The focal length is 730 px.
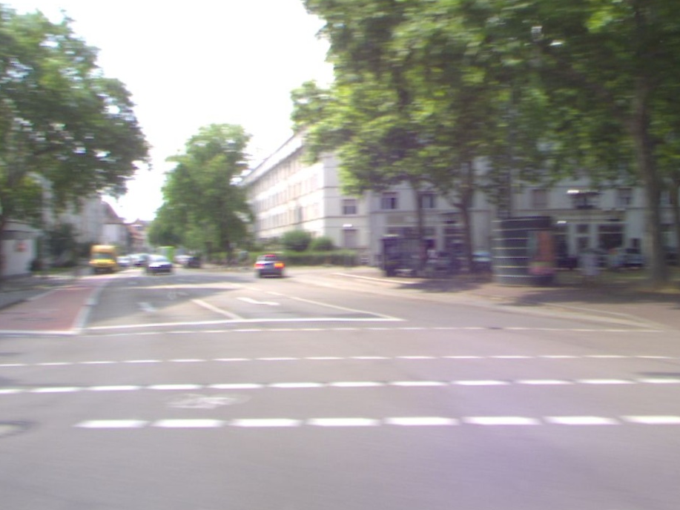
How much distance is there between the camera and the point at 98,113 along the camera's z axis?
1822 inches

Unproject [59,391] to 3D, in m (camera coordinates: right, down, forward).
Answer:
(-3.22, 1.51, 8.70)

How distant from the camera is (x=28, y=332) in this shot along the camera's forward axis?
15.9 m

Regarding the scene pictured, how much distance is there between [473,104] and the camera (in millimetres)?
30951

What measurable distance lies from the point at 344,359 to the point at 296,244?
6201 cm

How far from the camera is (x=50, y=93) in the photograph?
143 ft

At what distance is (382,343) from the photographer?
40.8 ft

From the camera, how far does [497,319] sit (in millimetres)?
17327

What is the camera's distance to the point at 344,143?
3938 cm

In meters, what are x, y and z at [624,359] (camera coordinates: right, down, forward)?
(4.04, 1.42, 10.07)

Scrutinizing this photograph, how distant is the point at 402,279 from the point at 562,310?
19775 mm

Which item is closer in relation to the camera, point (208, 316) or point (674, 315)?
point (674, 315)

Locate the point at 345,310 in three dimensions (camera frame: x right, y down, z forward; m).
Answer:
(0.19, 1.48, 19.98)

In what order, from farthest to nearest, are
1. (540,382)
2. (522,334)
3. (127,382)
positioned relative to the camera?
(522,334) → (127,382) → (540,382)

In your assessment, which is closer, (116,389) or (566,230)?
(116,389)

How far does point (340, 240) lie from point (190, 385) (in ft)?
220

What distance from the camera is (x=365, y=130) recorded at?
3520 centimetres

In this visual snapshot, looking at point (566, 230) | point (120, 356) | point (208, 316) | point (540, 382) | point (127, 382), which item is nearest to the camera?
point (540, 382)

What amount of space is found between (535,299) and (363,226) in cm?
5234

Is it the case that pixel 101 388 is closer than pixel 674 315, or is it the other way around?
pixel 101 388

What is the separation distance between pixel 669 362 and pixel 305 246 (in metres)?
63.7

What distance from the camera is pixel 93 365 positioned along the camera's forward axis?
10.8 metres

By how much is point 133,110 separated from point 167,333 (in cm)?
3506
